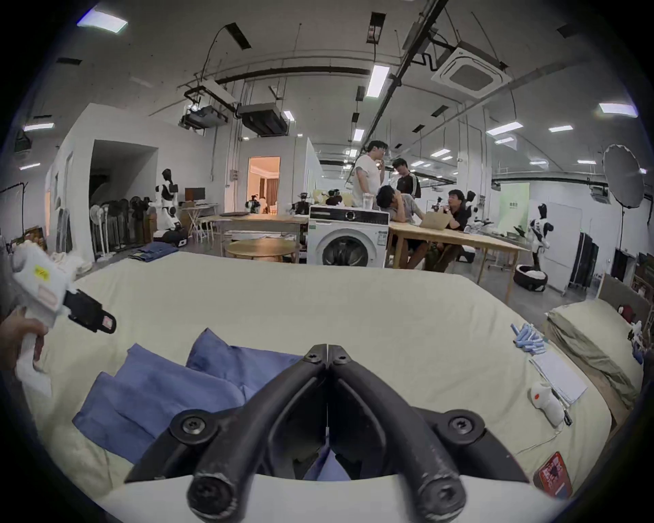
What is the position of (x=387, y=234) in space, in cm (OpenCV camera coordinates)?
(44.6, -20.2, 137.4)

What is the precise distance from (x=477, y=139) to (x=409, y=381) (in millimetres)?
7618

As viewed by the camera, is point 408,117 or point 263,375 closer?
point 263,375

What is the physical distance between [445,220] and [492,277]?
2330 millimetres

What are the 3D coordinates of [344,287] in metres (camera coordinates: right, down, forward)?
(0.064, 0.098, 0.710)

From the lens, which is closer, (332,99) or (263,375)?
(263,375)

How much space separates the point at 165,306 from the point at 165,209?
361.2 centimetres

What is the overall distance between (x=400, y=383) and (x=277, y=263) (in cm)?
78.7

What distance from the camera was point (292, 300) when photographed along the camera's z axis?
0.593 m

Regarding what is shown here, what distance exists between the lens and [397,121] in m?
7.010

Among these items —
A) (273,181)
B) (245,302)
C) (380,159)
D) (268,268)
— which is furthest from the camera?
(273,181)

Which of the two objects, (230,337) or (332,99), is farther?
(332,99)

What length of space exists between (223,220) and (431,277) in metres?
1.533

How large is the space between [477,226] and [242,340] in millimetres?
4538

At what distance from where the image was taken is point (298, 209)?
2715mm

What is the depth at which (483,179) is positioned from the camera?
15.257ft

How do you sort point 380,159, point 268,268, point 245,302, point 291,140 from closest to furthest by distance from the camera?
point 245,302
point 268,268
point 380,159
point 291,140

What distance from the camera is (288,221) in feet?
4.594

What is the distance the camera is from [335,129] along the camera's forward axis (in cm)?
757.5

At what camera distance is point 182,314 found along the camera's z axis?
427mm

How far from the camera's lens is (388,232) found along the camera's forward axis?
1397mm

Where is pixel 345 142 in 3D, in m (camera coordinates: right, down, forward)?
(0.879, -5.501, 7.853)

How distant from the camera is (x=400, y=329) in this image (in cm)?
46.8
